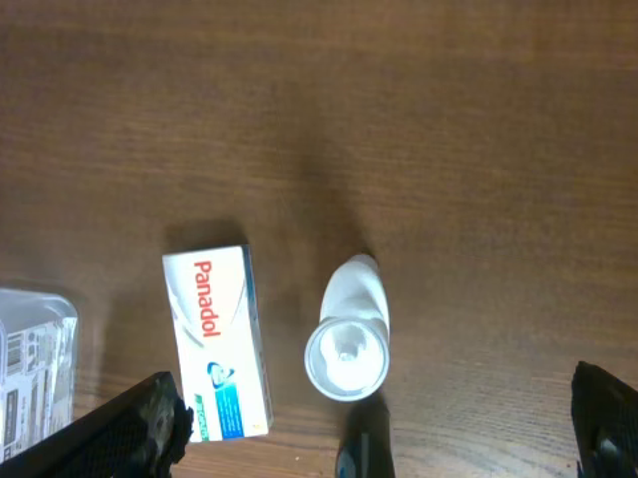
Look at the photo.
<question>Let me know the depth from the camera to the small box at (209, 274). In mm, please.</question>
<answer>Estimated at 268 millimetres.</answer>
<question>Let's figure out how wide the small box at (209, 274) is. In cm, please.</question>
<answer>Something like 5.0 centimetres.</answer>
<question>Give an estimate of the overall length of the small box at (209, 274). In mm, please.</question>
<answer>120 millimetres, roughly.</answer>
